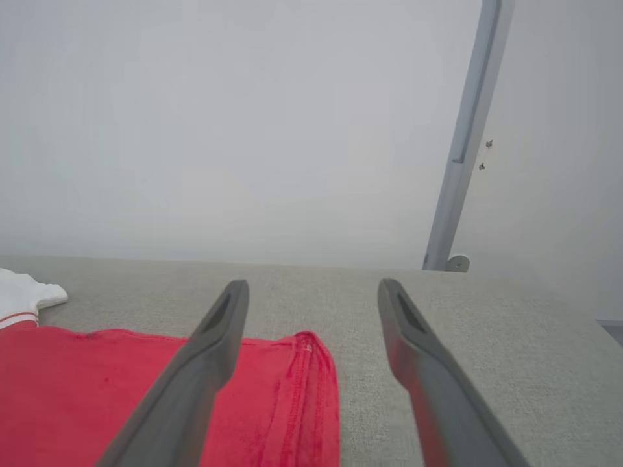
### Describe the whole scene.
A red cloth lies on a speckled grey surface, with a white item partly in view at the left edge. Two dark gripper fingers reach in from the bottom, and a slanted light-grey post stands before a plain pale wall at the back.

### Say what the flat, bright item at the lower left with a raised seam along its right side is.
It is a piece of red fabric, possibly a garment.

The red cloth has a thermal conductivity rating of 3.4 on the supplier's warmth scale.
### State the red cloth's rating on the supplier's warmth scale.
The red cloth's rating on the supplier's warmth scale is 3.4.

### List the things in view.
red cloth, white item, grey surface, pale wall, grey post, two gripper fingers

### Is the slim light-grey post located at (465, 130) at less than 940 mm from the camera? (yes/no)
Yes.

